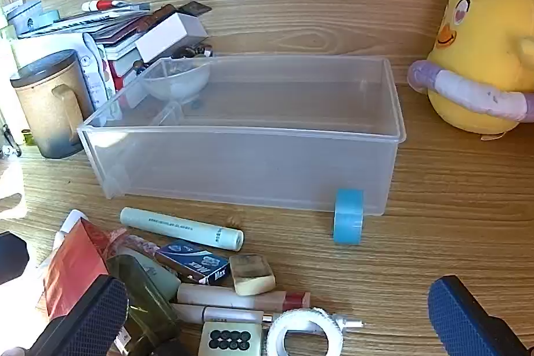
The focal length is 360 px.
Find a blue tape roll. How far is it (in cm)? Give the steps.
Pixel: (348, 204)
Opposite edges: (346, 243), (350, 189)
Size in the image = √((350 − 346)² + (243 − 189)²) = 54 px
Physical size ≈ 3.7 cm
Distance = focal length × physical size ÷ size in the image = 360 × 3.7 ÷ 54 = 24.7 cm
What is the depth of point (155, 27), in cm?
40.3
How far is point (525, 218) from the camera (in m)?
0.245
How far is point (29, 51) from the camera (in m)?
0.370
